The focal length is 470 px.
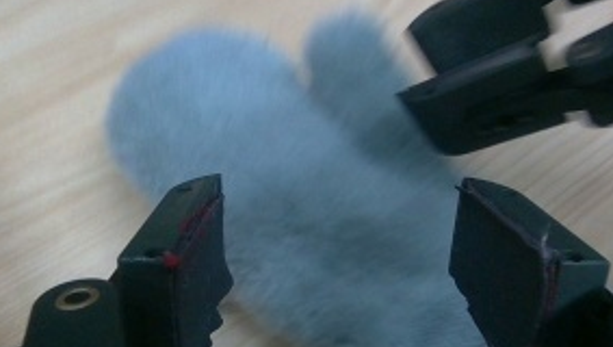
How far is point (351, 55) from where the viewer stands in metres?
0.178

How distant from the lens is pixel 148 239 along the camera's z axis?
0.076 metres

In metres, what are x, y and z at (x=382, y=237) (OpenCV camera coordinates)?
(0.029, 0.024, 0.178)

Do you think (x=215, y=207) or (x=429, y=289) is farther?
(x=429, y=289)

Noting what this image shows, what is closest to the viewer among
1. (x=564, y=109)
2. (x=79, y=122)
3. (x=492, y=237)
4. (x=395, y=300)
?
(x=492, y=237)

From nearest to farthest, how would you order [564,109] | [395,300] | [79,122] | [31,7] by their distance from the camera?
1. [564,109]
2. [395,300]
3. [79,122]
4. [31,7]

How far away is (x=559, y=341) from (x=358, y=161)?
117mm

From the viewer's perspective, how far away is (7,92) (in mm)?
248

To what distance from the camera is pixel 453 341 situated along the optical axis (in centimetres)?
16.1

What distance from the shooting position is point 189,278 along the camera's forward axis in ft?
0.254

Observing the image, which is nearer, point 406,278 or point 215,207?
point 215,207

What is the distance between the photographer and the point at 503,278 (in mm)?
84

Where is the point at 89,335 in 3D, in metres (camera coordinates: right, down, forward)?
(-0.028, 0.021, 0.059)

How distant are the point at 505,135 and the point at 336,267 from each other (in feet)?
0.246

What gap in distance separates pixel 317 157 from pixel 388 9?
0.160 meters

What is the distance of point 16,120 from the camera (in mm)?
238

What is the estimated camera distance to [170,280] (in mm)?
71

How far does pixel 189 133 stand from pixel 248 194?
3.2cm

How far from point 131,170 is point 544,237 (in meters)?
0.144

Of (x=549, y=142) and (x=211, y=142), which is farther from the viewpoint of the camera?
(x=549, y=142)

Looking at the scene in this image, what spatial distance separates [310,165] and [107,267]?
0.325 ft

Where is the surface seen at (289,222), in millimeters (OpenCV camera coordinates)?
(-7, 18, 173)

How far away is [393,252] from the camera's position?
0.581 feet
